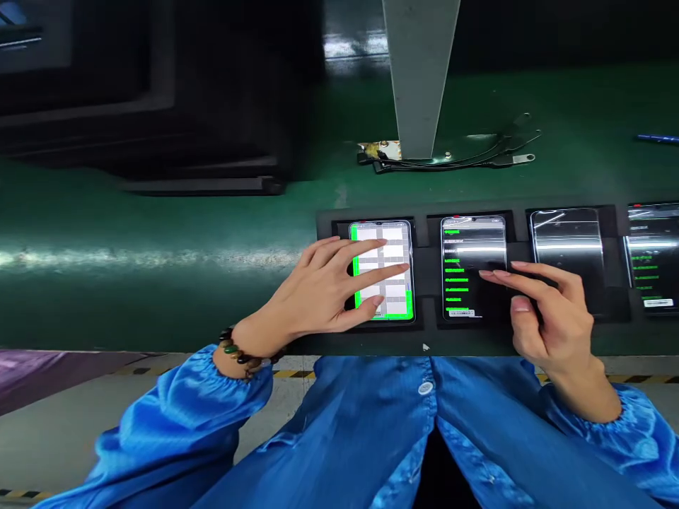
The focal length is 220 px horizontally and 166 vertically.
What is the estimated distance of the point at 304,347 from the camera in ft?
1.03

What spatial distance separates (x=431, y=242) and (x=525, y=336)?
162 millimetres

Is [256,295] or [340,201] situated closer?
[340,201]

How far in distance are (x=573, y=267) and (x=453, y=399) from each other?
247 mm

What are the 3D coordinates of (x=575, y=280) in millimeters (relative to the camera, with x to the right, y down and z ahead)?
(212, 33, 152)

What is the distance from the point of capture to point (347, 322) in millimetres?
234

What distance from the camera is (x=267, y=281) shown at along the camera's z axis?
353mm

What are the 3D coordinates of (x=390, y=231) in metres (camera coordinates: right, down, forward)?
(0.065, -0.039, 0.268)

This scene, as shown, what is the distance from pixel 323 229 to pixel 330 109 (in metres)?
0.23

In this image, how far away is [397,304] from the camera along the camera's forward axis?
0.873 ft

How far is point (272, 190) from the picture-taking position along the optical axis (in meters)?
0.33

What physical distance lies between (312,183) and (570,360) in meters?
0.39

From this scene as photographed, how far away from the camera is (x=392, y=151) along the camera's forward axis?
0.29 m

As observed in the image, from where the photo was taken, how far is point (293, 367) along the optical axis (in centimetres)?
128.3

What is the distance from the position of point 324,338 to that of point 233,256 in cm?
20.2

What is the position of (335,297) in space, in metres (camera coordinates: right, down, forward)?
(-0.002, 0.058, 0.236)

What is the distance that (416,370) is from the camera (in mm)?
291

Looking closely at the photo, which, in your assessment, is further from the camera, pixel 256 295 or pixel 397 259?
pixel 256 295

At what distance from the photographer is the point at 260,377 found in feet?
0.94

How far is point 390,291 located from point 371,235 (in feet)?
0.32
